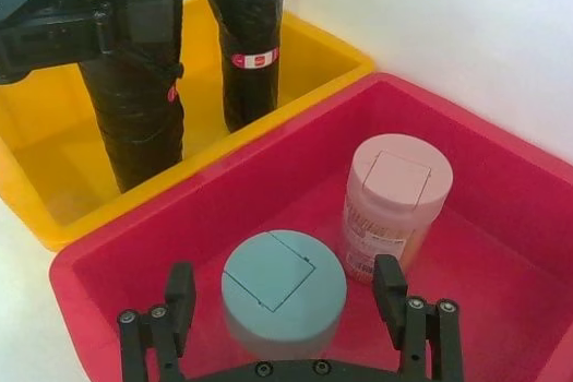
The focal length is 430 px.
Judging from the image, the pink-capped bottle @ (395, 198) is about 87 mm long.
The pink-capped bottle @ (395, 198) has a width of 44 mm.
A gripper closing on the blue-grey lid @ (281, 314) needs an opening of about 47 mm.
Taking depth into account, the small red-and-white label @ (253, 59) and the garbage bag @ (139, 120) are 97 mm apart.
